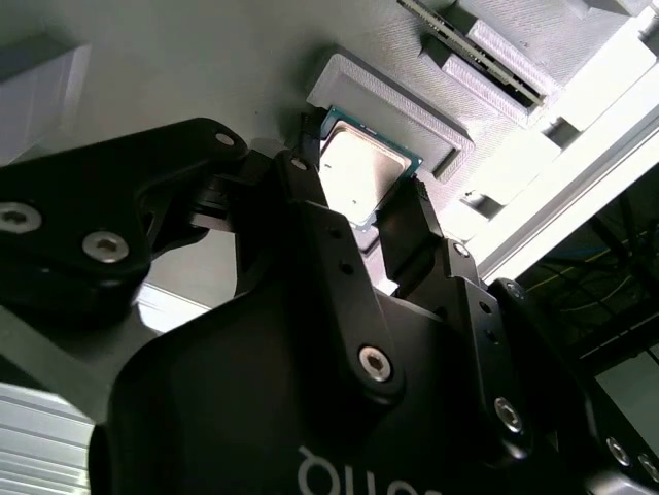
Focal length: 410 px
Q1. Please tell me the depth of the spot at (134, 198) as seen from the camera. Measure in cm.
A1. 7.7 centimetres.

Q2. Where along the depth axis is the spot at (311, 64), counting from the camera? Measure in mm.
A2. 135 millimetres.

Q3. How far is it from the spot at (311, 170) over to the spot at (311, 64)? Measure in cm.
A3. 4.3 centimetres.

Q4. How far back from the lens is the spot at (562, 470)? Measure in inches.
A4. 3.2 inches.

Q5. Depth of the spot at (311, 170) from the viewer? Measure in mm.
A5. 117 millimetres.

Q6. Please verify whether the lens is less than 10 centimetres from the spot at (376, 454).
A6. Yes.

